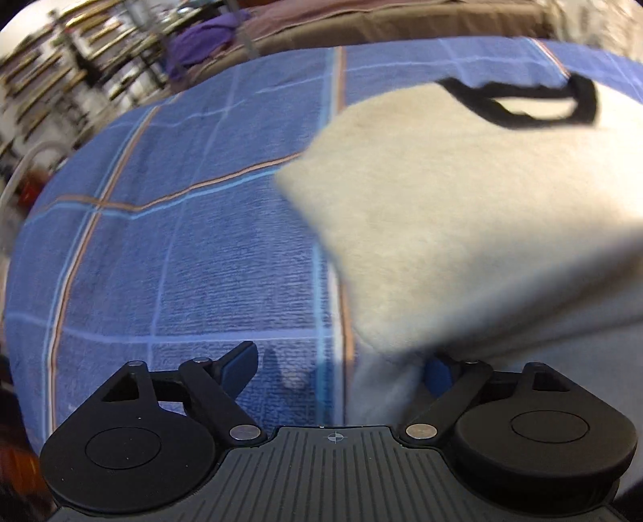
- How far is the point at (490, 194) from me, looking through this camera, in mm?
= 168
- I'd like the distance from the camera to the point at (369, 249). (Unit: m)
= 0.168
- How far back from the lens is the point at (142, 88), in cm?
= 270.3
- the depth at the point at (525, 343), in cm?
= 12.8
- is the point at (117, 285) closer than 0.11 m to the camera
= no
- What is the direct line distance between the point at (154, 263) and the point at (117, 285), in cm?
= 5.6
